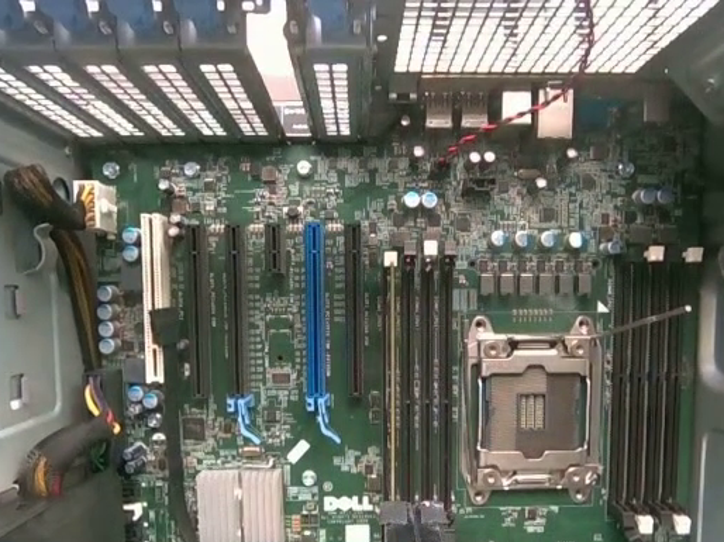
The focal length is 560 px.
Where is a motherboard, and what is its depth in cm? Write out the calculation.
Location: (402, 309)
Edge pixels: (105, 358), (694, 342)
Apparent size = √((694 - 105)² + (358 - 342)²) = 589 px
Physical size ≈ 31.9 cm
Depth = focal length × physical size / apparent size = 560 × 31.9 / 589 = 30.3 cm
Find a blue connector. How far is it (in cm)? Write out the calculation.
Location: (314, 235)
Edge pixels: (308, 223), (324, 435)
Apparent size = √((324 - 308)² + (435 - 223)²) = 213 px
Physical size ≈ 10.9 cm
Depth = focal length × physical size / apparent size = 560 × 10.9 / 213 = 28.7 cm
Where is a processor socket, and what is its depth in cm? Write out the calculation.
Location: (531, 401)
Edge pixels: (531, 334), (531, 489)
Apparent size = 489 - 334 = 155 px
Physical size ≈ 8.5 cm
Depth = focal length × physical size / apparent size = 560 × 8.5 / 155 = 30.7 cm
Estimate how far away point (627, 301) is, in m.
0.30
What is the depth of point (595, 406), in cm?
30.2
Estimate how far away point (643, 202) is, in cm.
29.0
